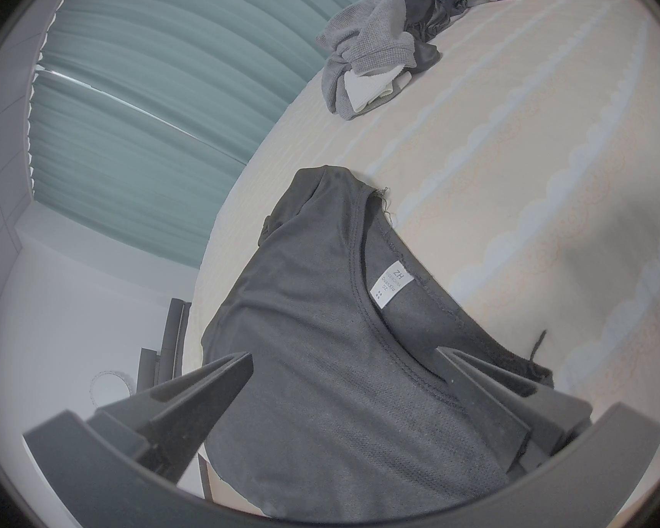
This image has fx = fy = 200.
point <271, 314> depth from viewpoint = 25.6 centimetres.
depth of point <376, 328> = 13.8 centimetres.
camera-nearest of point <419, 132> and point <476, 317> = Point <476, 317>.
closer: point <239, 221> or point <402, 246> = Point <402, 246>.
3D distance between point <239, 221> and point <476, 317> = 70.6 centimetres.
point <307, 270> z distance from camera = 22.3 centimetres.
